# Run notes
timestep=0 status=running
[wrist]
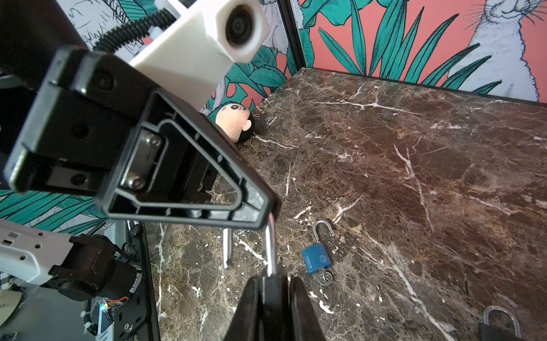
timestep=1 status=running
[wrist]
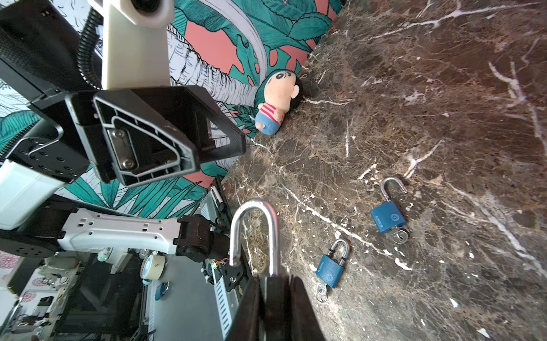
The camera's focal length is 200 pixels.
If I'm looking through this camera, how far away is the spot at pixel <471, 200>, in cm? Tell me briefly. The spot at pixel <471, 200> has a depth from the camera of 24 centimetres.
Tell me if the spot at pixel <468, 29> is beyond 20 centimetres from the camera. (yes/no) Yes
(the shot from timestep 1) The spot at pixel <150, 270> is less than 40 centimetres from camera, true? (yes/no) No
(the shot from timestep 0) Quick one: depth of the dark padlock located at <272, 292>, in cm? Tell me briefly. The range from the camera to the dark padlock located at <272, 292> is 8 centimetres.
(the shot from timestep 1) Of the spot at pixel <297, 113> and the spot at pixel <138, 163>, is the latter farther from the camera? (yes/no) No
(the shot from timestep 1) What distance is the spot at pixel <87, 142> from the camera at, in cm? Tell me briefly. In camera coordinates, the spot at pixel <87, 142> has a depth of 14 centimetres.
